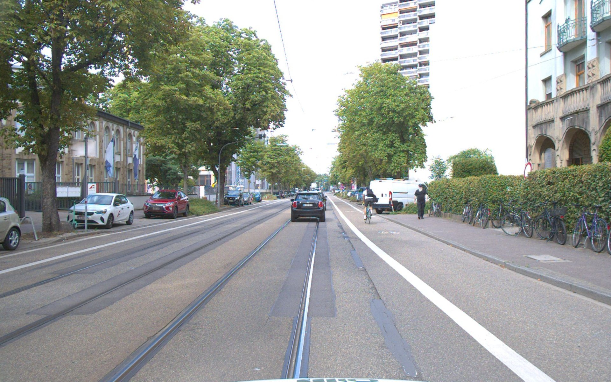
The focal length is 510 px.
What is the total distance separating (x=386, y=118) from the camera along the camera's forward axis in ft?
144

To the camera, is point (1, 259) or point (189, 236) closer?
point (1, 259)

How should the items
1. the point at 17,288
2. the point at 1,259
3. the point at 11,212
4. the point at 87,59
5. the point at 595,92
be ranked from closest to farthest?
the point at 17,288 < the point at 1,259 < the point at 11,212 < the point at 87,59 < the point at 595,92

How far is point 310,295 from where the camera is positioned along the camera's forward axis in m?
7.65

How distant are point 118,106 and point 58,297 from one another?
60.0 m

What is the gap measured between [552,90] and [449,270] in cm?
2174

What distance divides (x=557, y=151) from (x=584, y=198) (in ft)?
36.5

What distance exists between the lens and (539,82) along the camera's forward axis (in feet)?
96.5

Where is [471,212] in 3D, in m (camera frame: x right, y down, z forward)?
(7.00, 1.02, 22.31)

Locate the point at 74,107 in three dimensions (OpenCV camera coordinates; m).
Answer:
(-8.74, -2.85, 19.06)

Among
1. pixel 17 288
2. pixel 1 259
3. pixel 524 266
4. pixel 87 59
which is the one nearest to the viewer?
pixel 17 288

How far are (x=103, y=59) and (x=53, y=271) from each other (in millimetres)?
9036

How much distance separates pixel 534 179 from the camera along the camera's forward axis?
624 inches

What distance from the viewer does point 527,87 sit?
31.0 m

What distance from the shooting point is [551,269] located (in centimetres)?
950

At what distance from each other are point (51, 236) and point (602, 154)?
56.7 feet

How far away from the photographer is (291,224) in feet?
76.7

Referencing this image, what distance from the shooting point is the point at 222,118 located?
42790 millimetres

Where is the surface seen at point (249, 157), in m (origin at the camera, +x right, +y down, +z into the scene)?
(-7.73, -3.65, 65.49)

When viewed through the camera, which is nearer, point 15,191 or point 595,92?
point 595,92

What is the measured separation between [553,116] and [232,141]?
30.4 metres

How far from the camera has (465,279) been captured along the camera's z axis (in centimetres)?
888

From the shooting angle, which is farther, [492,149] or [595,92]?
[492,149]
